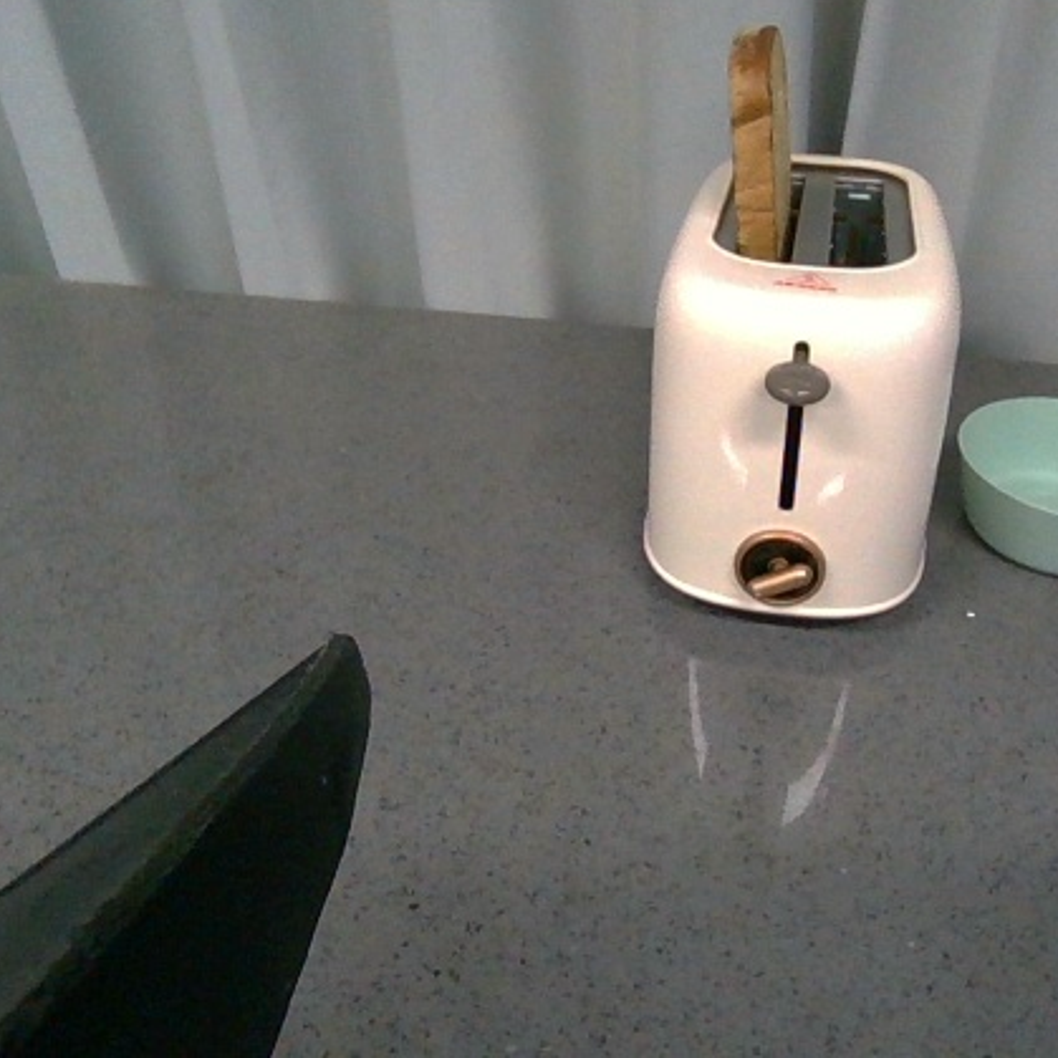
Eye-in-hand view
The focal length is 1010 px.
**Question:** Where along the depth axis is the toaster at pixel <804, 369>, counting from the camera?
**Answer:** 37.1 centimetres

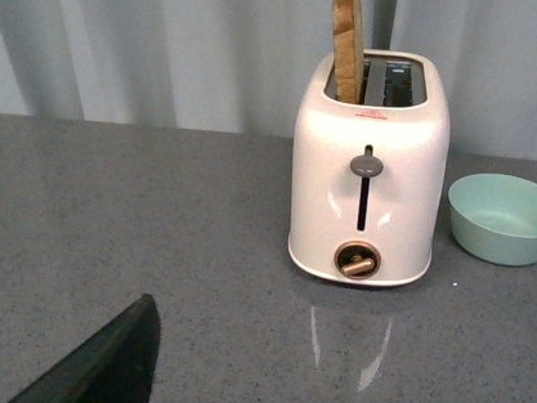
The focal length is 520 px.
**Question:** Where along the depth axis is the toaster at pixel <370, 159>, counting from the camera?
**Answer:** 36.9 centimetres

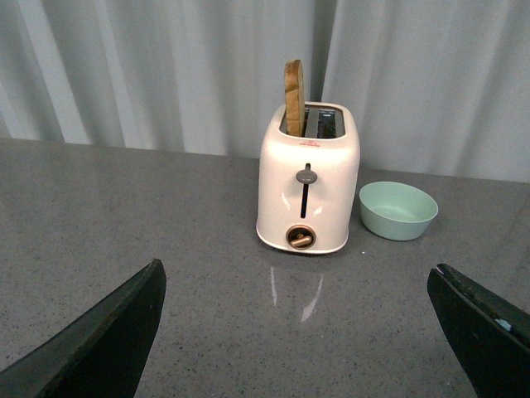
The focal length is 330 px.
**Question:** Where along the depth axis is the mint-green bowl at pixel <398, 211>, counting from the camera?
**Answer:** 56.5 centimetres

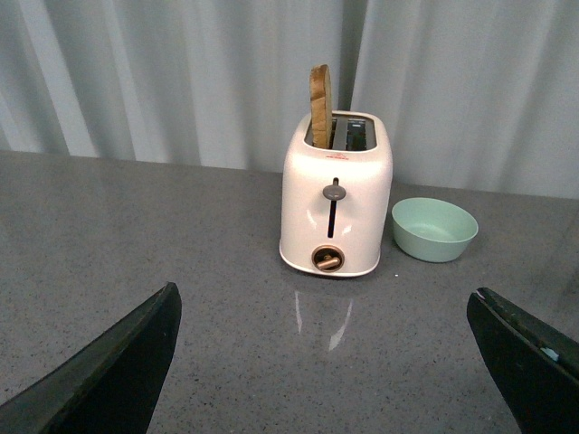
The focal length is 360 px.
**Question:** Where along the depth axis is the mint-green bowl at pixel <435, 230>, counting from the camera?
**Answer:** 56.5 centimetres

